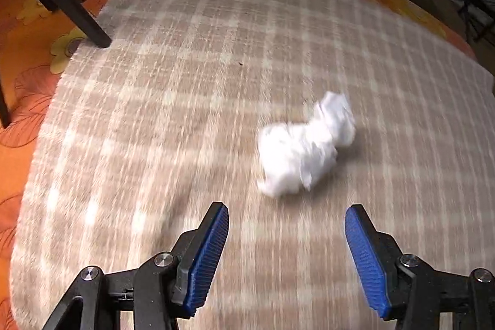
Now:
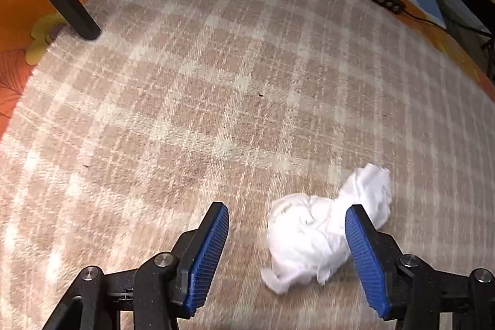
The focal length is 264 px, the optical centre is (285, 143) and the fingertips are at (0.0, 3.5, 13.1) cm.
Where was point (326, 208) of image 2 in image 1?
[301, 129]
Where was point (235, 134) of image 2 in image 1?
[225, 92]
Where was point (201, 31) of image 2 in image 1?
[189, 28]
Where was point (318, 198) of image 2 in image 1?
[294, 124]
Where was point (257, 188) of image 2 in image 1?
[247, 127]
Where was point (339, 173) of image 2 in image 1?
[311, 111]
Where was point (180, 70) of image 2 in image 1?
[178, 56]
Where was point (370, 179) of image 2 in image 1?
[330, 103]
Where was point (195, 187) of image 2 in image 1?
[200, 132]
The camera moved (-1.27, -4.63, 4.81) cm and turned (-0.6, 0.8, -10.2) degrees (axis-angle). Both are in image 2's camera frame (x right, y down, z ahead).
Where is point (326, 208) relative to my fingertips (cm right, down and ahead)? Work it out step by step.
Match in image 1: (301, 129)
Lens distortion: small
With the camera's turn undone = (301, 129) rotated by (0.6, -0.8, 10.2) degrees = (300, 129)
Shift in y = 129 − 208 = -79 px
Pixels from centre = 129 − 143 = -14 px
Depth = (focal length × move down − pixels from centre × move ahead) ÷ shift = (264 × (-4.63) − (-14) × 4.81) ÷ (-79) = (-1222.32 − (-67.34)) ÷ (-79) = -1154.98 ÷ (-79) = 14.6 cm
Right of the camera = (x − centre x) × depth ÷ focal length = (326 − 285) × 14.6 ÷ 264 = 2.3 cm
Down from the camera = (y − centre y) × depth ÷ focal length = (208 − 143) × 14.6 ÷ 264 = 3.6 cm
From the fingertips = (right, down, depth) − fingertips = (2.3, 3.6, 14.6) − (0.0, 3.5, 13.1) = (2.3, 0.1, 1.5) cm
If I closed now, would that point be between the fingertips? maybe
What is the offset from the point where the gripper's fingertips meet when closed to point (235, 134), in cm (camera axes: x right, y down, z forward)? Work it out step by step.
Match in image 1: (225, 92)
Lens distortion: small
With the camera's turn undone = (225, 92) rotated by (0.6, -0.8, 10.2) degrees = (231, 79)
Shift in y = 79 − 134 = -55 px
Pixels from centre = 79 − 143 = -64 px
Depth = (focal length × move down − pixels from centre × move ahead) ÷ shift = (264 × (-4.63) − (-64) × 4.81) ÷ (-55) = (-1222.32 − (-307.84)) ÷ (-55) = -914.48 ÷ (-55) = 16.6 cm
Right of the camera = (x − centre x) × depth ÷ focal length = (235 − 285) × 16.6 ÷ 264 = -3.1 cm
Down from the camera = (y − centre y) × depth ÷ focal length = (134 − 143) × 16.6 ÷ 264 = -0.6 cm
From the fingertips = (right, down, depth) − fingertips = (-3.1, -0.6, 16.6) − (0.0, 3.5, 13.1) = (-3.1, -4.1, 3.5) cm
If I closed now, would that point be between the fingertips? no
